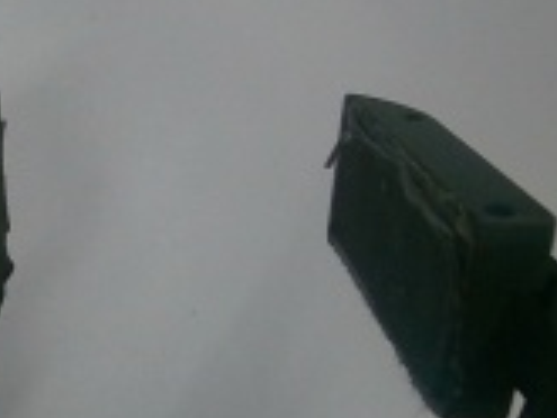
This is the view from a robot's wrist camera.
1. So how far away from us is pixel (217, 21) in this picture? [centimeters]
20 cm or so.
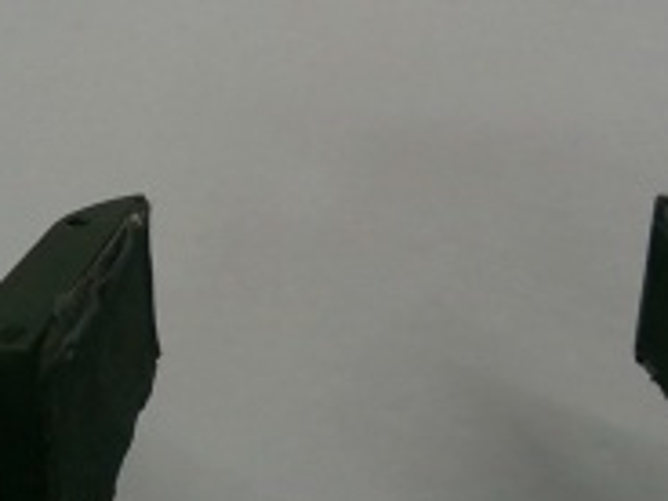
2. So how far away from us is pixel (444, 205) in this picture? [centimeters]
16 cm or so.
